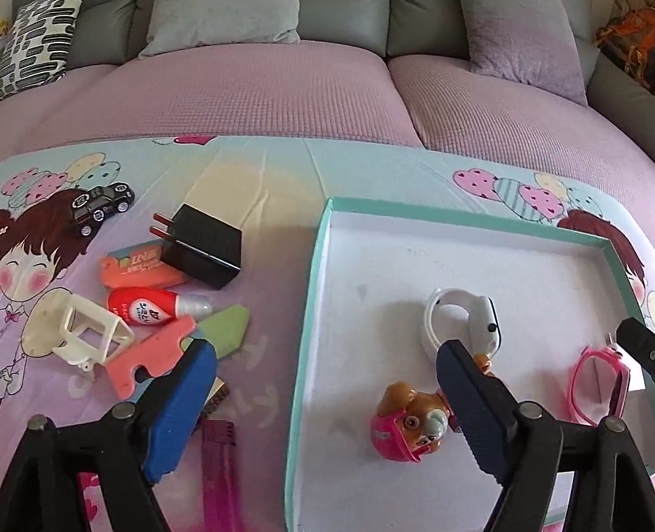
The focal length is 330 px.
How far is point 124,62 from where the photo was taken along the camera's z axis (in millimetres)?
745

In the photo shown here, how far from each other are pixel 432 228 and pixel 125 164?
334mm

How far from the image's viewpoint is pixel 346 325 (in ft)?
0.700

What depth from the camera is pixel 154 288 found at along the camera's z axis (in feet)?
0.664

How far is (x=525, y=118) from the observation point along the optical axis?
468 millimetres

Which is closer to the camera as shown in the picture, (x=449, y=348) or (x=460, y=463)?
(x=449, y=348)

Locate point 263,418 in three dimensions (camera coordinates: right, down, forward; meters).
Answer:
(-0.038, 0.091, 0.177)

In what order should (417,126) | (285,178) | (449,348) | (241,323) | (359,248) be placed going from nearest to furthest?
(449,348) → (241,323) → (359,248) → (285,178) → (417,126)

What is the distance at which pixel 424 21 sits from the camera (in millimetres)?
677

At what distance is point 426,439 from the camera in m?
0.139

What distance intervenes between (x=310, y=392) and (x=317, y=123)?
1.129 feet

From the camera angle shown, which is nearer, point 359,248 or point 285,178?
point 359,248

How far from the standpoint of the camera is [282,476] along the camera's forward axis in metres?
0.156

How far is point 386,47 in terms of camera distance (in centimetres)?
76.5

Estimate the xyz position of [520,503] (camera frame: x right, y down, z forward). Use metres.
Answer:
(0.038, 0.047, 0.043)

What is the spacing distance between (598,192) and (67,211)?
679mm

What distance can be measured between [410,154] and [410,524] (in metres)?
0.351

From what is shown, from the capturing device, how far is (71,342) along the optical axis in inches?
6.60

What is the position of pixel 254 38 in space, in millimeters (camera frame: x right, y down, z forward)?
(-169, -526, 614)

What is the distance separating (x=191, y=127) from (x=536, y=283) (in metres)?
0.443

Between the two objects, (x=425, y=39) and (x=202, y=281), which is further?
(x=425, y=39)

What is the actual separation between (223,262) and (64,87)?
871 millimetres

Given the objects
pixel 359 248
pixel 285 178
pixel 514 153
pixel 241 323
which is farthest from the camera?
pixel 514 153
